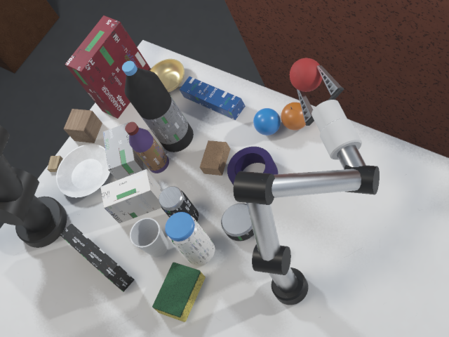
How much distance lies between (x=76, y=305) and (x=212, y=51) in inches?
57.77

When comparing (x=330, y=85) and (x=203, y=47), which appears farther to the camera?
(x=203, y=47)

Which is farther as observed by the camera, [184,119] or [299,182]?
[184,119]

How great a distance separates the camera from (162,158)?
199.6 centimetres

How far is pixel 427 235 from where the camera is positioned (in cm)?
172.2

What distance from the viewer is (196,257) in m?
1.816

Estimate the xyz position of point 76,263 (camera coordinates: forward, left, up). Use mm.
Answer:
(1971, 364, -233)

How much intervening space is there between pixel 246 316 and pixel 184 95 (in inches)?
25.26

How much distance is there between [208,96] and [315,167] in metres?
0.349

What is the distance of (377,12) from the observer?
2.092 metres

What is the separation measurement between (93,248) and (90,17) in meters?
1.791

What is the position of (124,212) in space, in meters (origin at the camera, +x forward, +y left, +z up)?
(1.951, 0.243, -0.107)

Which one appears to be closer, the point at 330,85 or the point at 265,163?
the point at 330,85

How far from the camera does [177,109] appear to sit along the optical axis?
6.434 ft

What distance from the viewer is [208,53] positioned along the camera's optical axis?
311.8 centimetres

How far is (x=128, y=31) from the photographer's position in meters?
3.315

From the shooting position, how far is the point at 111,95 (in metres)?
2.099
